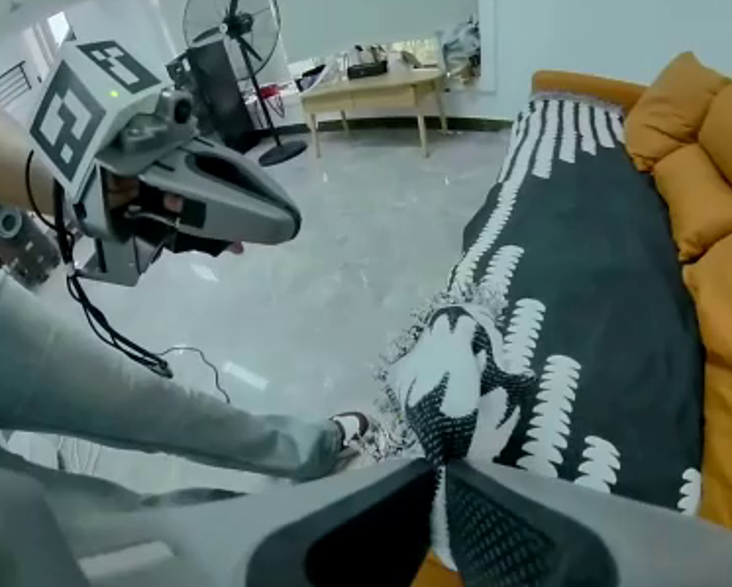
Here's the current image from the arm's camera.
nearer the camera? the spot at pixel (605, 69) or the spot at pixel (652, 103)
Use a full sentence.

Comparing the spot at pixel (605, 69) and the spot at pixel (652, 103), the smaller distance from the camera belongs to the spot at pixel (652, 103).

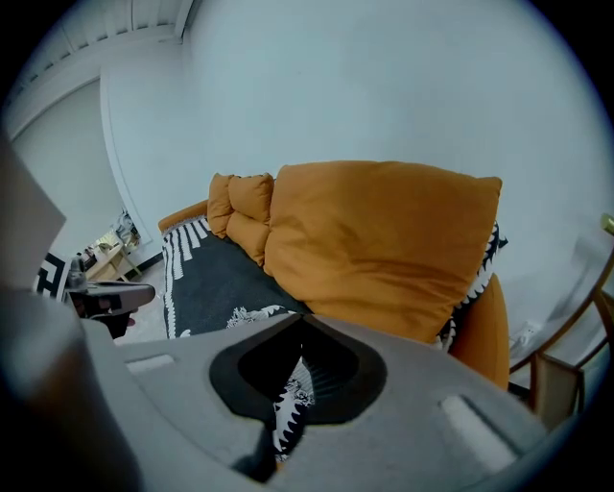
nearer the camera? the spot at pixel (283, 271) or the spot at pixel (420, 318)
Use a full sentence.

Comparing the spot at pixel (283, 271) and the spot at pixel (420, 318), the smaller distance from the camera belongs to the spot at pixel (420, 318).

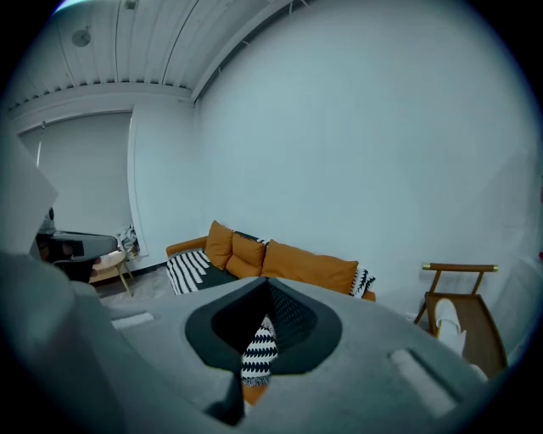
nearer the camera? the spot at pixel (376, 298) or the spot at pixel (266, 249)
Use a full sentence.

Comparing the spot at pixel (376, 298) and the spot at pixel (266, 249), the smaller distance from the camera belongs to the spot at pixel (376, 298).

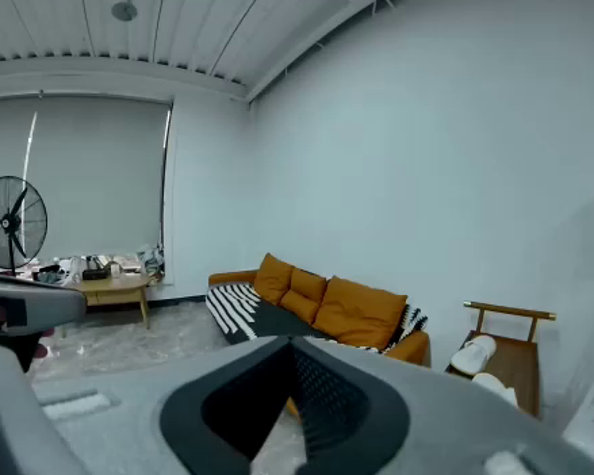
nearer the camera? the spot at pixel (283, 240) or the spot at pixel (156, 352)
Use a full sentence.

Comparing the spot at pixel (283, 240) and the spot at pixel (156, 352), the smaller distance from the camera belongs to the spot at pixel (156, 352).

